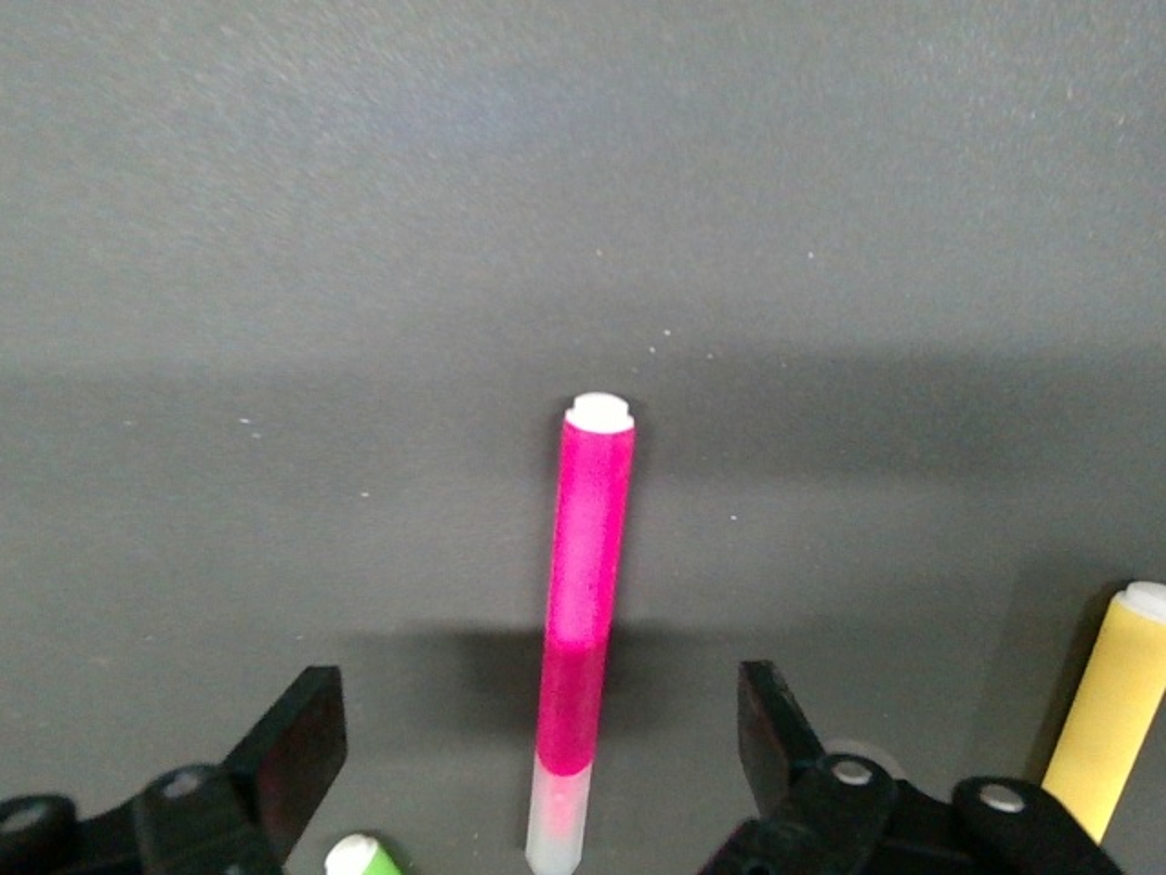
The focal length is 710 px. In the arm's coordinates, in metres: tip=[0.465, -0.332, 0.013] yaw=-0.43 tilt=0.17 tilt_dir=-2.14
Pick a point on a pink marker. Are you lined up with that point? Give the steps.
Pink marker: at (587, 618)
Where the gripper would land: (548, 685)
Offset right in the image ~ 0.010 m
Offset up in the image ~ 0.019 m
Image right, in the arm's axes = (cos(yaw), sin(yaw)) = (cos(-0.43), sin(-0.43)) = (0.909, -0.417)
Image up, in the arm's axes = (-sin(yaw), cos(yaw)) = (0.417, 0.909)
Move = offset right * image right + offset up * image up = 0.010 * (0.909, -0.417) + 0.019 * (0.417, 0.909) = (0.017, 0.013) m
Target = tip + move = (0.465, -0.332) + (0.017, 0.013) = (0.482, -0.319) m
Length of the move = sqrt(0.017**2 + 0.013**2) = 0.021 m
Lined up (within 0.02 m)? 0.021 >= 0.02, so no
